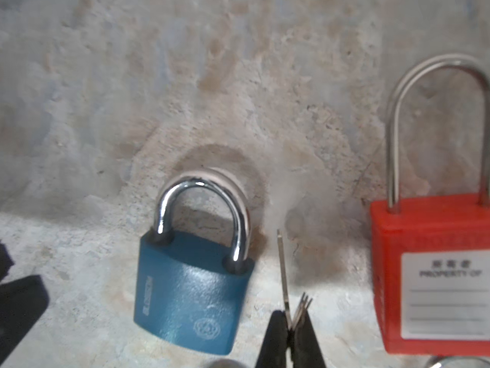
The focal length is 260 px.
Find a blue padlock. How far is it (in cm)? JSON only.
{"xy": [193, 275], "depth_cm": 9.5}
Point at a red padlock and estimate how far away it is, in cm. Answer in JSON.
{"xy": [447, 242], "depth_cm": 7.4}
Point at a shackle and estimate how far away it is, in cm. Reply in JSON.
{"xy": [462, 62], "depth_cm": 7.7}
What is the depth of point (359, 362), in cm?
11.6
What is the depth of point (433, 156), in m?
0.086
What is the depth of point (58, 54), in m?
0.095
